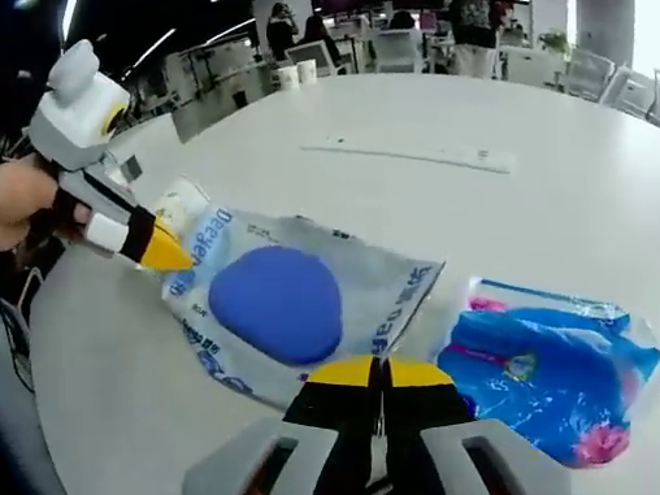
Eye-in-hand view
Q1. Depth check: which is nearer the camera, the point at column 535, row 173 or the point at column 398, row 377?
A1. point at column 398, row 377

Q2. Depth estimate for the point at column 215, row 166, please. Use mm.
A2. 431

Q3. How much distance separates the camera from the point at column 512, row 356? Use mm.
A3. 109

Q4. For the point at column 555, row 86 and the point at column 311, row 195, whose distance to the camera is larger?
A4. point at column 555, row 86

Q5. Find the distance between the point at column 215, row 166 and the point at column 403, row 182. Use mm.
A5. 328

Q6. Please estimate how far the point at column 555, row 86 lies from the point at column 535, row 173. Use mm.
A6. 2877

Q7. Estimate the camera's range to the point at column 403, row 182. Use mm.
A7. 273

